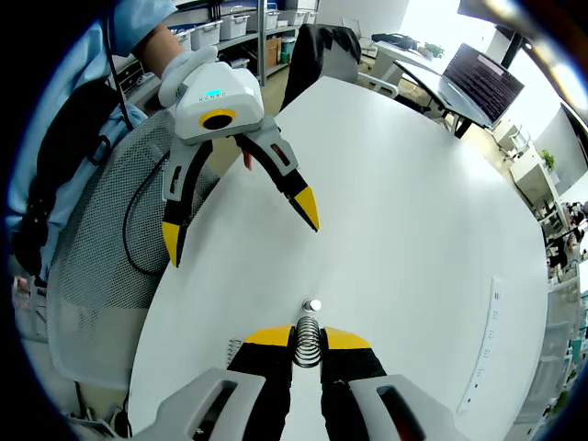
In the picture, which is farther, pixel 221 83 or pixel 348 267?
pixel 348 267

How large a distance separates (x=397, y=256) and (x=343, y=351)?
22.1 cm

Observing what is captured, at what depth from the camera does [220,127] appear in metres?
0.124

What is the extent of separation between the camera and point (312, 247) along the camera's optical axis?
25.7 cm

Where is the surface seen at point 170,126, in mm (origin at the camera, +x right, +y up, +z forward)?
(-182, 148, 191)

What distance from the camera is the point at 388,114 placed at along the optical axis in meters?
0.402

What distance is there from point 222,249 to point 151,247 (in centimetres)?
12.9

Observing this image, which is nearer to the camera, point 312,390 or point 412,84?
point 312,390

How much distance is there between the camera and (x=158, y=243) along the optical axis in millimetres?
245

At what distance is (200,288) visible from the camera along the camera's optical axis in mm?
224

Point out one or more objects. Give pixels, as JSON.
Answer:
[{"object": "mesh office chair", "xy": [92, 276]}, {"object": "laptop", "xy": [482, 78]}]

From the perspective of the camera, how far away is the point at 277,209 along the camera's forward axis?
274 mm

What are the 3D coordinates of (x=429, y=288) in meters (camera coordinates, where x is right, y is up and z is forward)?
(0.196, -0.084, 0.247)

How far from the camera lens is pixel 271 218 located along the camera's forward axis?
10.55 inches

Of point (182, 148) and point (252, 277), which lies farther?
point (252, 277)

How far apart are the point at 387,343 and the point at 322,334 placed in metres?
0.179

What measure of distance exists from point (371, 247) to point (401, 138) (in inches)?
11.38

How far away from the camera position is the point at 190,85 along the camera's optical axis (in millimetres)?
87
